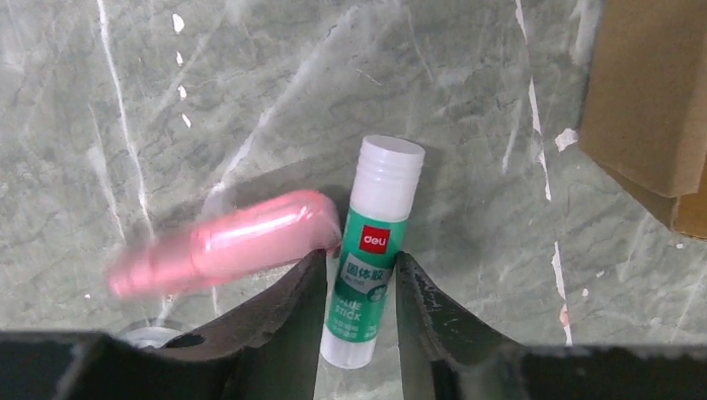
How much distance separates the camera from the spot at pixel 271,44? 13.8 cm
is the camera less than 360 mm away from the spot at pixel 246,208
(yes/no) Yes
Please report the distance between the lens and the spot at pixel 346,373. 18.0 cm
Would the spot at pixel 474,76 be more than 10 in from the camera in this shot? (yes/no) No
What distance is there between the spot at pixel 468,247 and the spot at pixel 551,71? 6.5 cm
